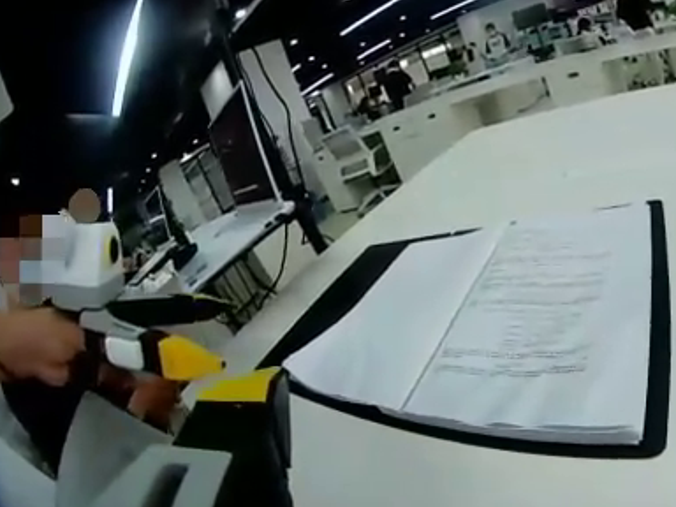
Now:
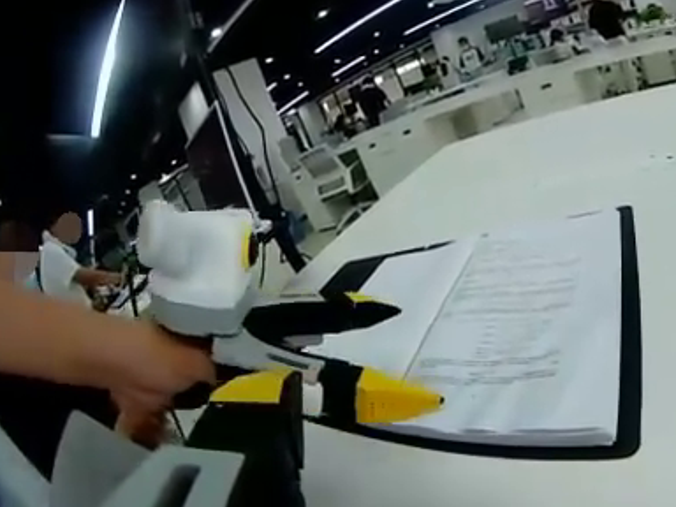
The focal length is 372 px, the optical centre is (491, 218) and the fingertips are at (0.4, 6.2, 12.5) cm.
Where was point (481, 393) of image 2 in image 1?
[507, 386]
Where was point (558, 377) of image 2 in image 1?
[586, 373]
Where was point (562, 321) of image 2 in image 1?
[591, 315]
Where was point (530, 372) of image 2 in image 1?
[558, 366]
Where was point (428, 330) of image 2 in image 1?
[454, 318]
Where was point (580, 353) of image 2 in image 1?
[609, 349]
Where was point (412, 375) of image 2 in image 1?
[436, 365]
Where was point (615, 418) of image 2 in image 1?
[642, 416]
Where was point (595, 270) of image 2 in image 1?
[625, 264]
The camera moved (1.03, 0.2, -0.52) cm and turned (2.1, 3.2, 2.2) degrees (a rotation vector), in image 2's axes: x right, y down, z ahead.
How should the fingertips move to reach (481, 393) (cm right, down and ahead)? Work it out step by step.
Match in image 1: (507, 386)
Lens distortion: too large to triangulate
Estimated depth ≈ 25.7 cm
Right of the camera ≈ -0.8 cm
Down from the camera ≈ 13.1 cm
Offset = (right, down, depth) - fingertips = (-0.8, 13.1, 25.7) - (0.4, 6.2, 12.5) = (-1.2, 6.9, 13.2) cm
Between the fingers? no
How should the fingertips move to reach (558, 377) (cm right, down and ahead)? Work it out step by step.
Match in image 1: (586, 373)
Lens distortion: too large to triangulate
Estimated depth ≈ 24.3 cm
Right of the camera ≈ 4.7 cm
Down from the camera ≈ 11.3 cm
Offset = (right, down, depth) - fingertips = (4.7, 11.3, 24.3) - (0.4, 6.2, 12.5) = (4.3, 5.1, 11.8) cm
Between the fingers? no
